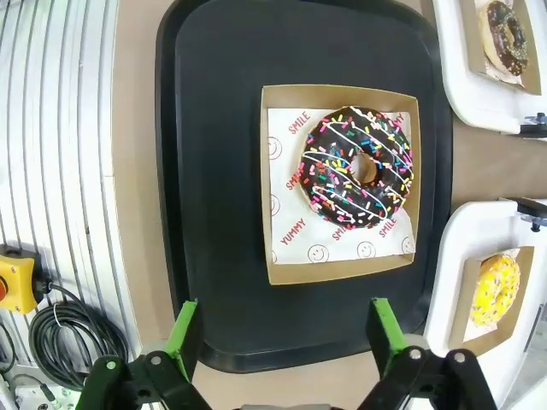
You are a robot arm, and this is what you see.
The straight-line distance between point 375,217 and the tray seen at 214,128 is six inches.
The depth at the tray seen at 214,128 is nine inches.
From where the picture was taken, point 323,187 is about nine inches away.
The straight-line distance between point 237,13 and point 323,187 is six inches.
Comparing point 375,217 and point 89,17, the smaller distance from the camera belongs to point 375,217.
Judging by eye, point 326,212 is nine inches from the camera.
